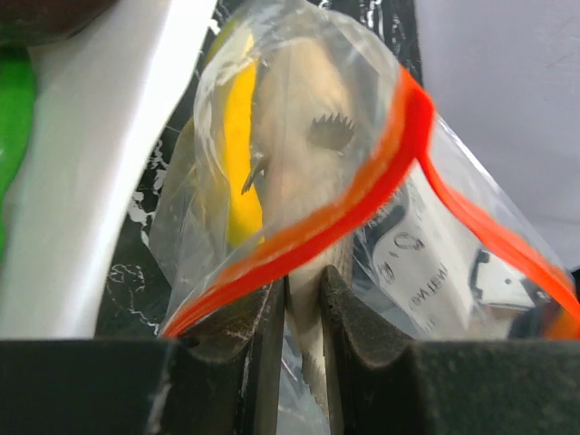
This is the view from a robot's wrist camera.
(1) What depth does the camera see point (24, 106) at?
Solution: 18.7 cm
(2) Which has the lower depth value, point (279, 291) or point (130, 165)?
Solution: Point (279, 291)
(3) Point (563, 176) is less than 93 cm from camera, true?
Solution: Yes
(4) How far is point (139, 119) from me, looking through this camera?
Solution: 14.2 cm
(5) How far does point (24, 106) sit from point (459, 78)?
Solution: 63.6 cm
(6) Point (563, 176) from point (164, 294), distance?
Solution: 63.2 cm
